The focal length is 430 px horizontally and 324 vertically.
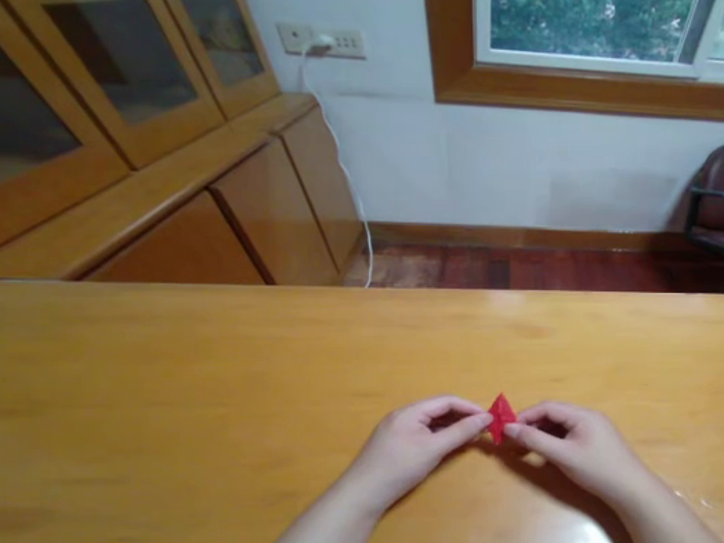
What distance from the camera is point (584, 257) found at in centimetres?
179.6

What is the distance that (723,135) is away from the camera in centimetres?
137.8

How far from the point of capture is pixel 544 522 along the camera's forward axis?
29.9 centimetres

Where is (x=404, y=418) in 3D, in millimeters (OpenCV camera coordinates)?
(30, 160, 355)

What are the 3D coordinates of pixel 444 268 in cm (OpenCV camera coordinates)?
(33.1, -2.4, 185.9)

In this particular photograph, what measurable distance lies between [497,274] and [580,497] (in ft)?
5.03

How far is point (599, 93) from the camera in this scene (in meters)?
1.44

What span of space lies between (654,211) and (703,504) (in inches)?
71.01

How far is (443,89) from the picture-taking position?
1606mm

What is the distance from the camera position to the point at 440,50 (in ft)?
4.90

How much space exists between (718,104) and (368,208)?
1.42 m

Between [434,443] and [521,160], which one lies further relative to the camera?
[521,160]

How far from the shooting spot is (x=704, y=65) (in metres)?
1.23

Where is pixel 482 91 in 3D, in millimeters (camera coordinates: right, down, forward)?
(406, -811, 1554)

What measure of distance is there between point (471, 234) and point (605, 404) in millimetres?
1614

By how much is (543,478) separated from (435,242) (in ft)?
5.63

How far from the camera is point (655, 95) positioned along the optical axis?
4.486ft

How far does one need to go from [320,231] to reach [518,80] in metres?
0.94

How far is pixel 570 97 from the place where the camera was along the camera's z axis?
4.874 ft
